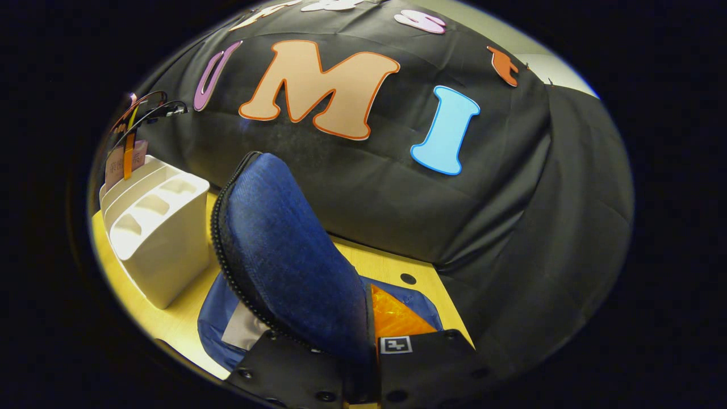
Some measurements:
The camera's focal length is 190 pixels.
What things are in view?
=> A white compartment holder with items in it, a dark blue zippered case, a light wooden table, and a black cloth with colourful letters are in view.
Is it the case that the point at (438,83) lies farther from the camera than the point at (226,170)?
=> no
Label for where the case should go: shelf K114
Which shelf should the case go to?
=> The case should go to shelf K114.
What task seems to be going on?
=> The gripper seems to be handling a dark blue zippered case on the table.
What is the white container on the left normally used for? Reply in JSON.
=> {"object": "white compartment holder", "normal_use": "keeping pens and other small items organised"}
